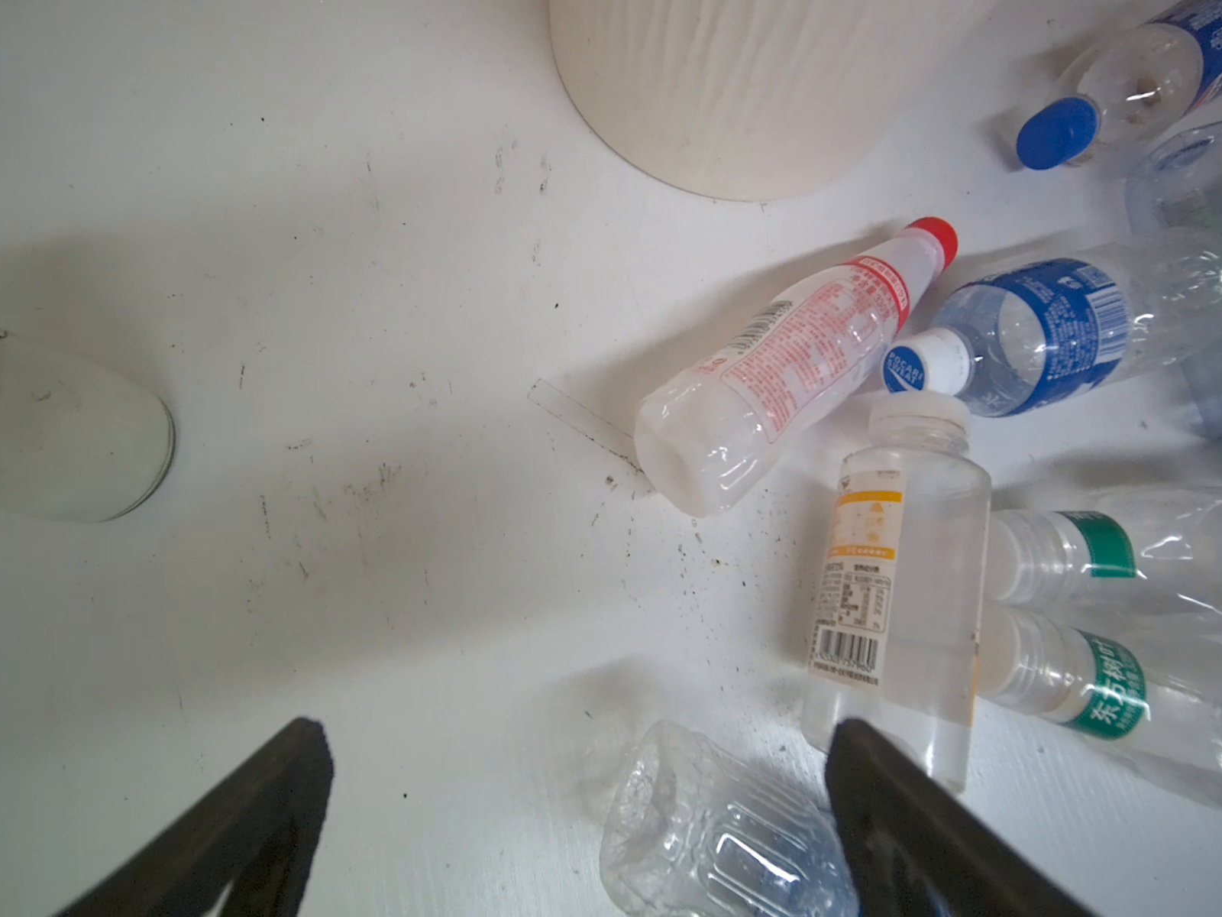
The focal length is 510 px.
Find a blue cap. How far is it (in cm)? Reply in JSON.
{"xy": [1058, 135], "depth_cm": 28.1}
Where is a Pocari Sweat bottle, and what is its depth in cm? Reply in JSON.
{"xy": [1063, 326], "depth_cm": 21.8}
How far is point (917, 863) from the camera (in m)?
0.07
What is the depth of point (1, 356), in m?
0.17
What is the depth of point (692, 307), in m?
0.28
